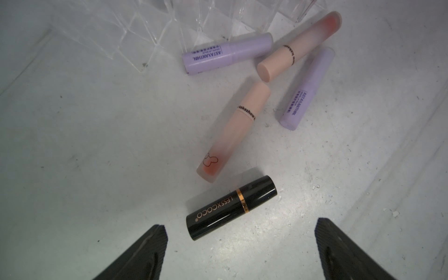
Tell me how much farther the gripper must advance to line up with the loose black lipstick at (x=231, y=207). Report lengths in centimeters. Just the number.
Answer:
2.8
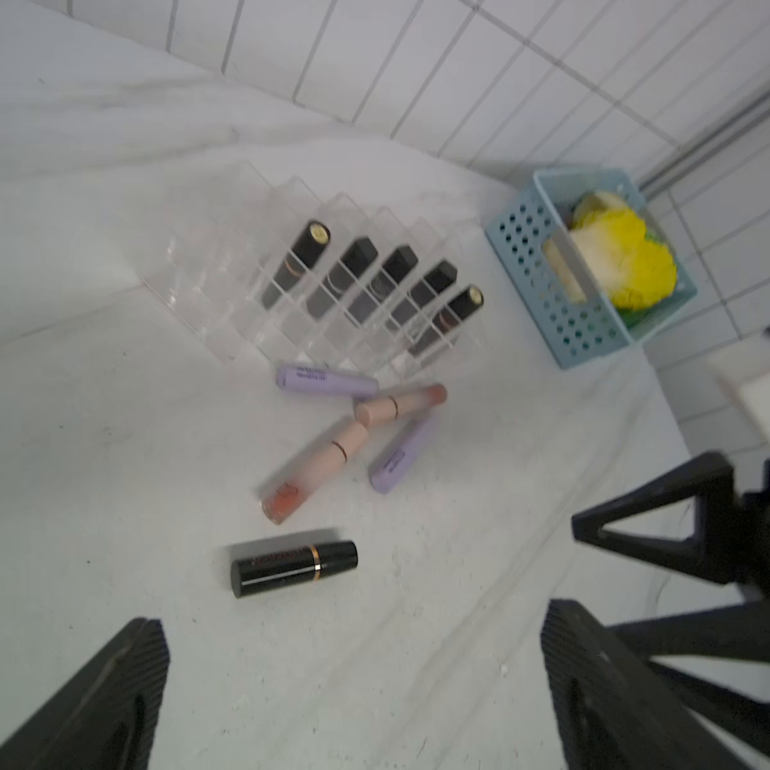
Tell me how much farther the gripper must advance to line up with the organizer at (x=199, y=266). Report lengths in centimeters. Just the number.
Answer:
25.5
